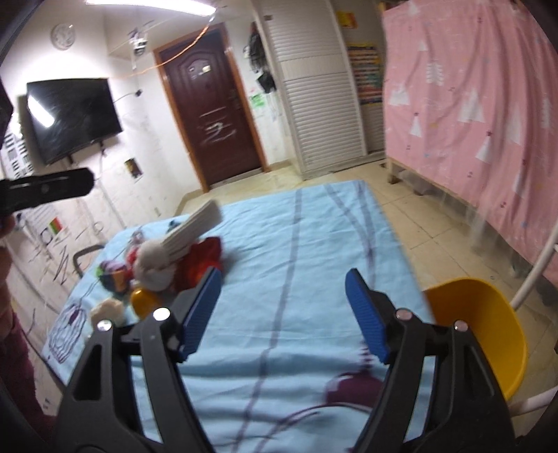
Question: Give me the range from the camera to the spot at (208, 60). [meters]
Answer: 1.94 m

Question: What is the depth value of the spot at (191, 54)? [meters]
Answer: 1.85 m

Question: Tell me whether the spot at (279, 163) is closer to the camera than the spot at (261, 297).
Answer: no

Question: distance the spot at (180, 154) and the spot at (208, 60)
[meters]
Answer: 1.25 m

